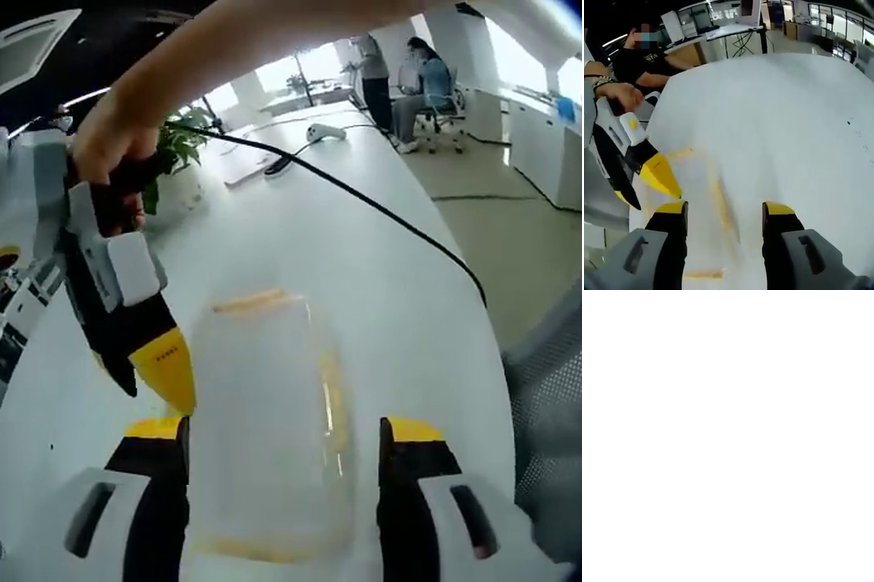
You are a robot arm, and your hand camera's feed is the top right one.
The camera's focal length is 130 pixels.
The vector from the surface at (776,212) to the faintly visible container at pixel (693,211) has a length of 6.4 in.
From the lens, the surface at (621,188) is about 4.8 in away.
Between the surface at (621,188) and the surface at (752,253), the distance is 8.5 in.
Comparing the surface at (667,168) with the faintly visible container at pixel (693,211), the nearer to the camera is the surface at (667,168).
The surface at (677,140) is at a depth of 11.4 in.
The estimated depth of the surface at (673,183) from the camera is 3.8 in.
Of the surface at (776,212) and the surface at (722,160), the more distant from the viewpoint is the surface at (722,160).
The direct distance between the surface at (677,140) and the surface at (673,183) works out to 8.4 in.
